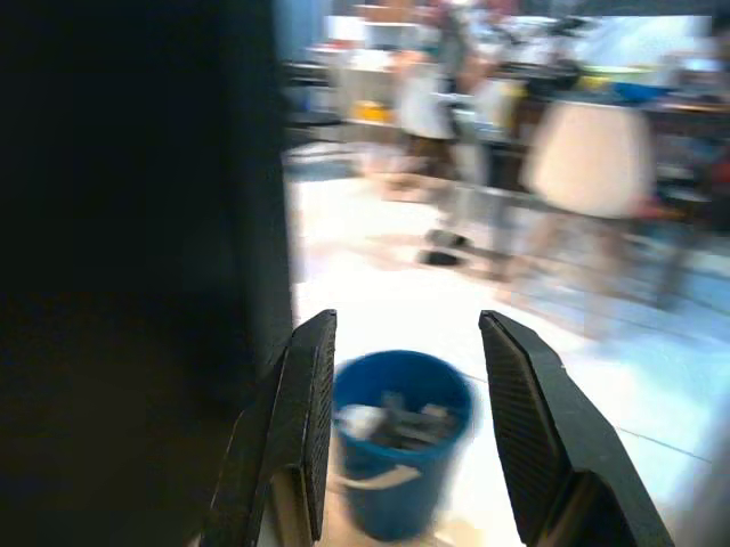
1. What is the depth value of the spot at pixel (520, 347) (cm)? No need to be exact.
The depth is 8 centimetres.
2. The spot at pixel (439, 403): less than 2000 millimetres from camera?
yep
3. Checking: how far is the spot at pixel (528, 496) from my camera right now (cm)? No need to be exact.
Depth: 8 centimetres.
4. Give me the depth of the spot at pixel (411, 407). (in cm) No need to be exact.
That's 99 centimetres.
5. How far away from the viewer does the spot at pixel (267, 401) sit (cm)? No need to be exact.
Maybe 8 centimetres.
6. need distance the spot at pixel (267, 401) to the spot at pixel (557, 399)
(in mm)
Around 46 millimetres.
